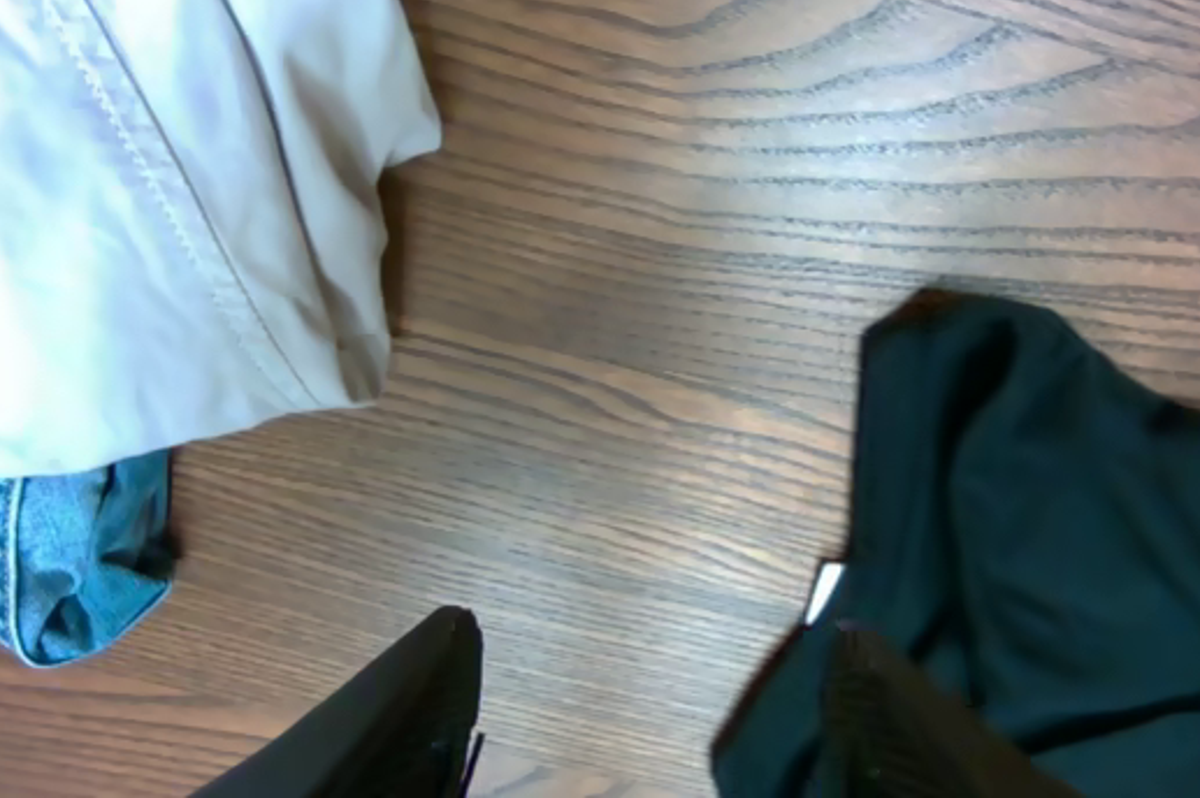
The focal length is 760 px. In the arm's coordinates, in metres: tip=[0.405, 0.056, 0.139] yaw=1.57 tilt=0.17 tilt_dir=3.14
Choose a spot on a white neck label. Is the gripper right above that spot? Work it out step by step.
White neck label: at (827, 590)
Spot straight below the gripper: (654, 357)
Error right in the image ≈ 0.060 m
Error up in the image ≈ -0.082 m
Image right, in the arm's axes = (cos(yaw), sin(yaw)) = (cos(1.57), sin(1.57)) = (0.001, 1.000)
Image up, in the arm's axes = (-sin(yaw), cos(yaw)) = (-1.000, 0.001)
Move = error right × image right + error up × image up = 0.060 × (0.001, 1.000) + (-0.082) × (-1.000, 0.001) = (0.082, 0.060) m
New position = tip + move = (0.405, 0.056) + (0.082, 0.060) = (0.487, 0.116) m
Length of the move = √(0.082² + 0.060²) = 0.102 m
Lined up (within 0.02 m)? 0.102 ≥ 0.02, so no
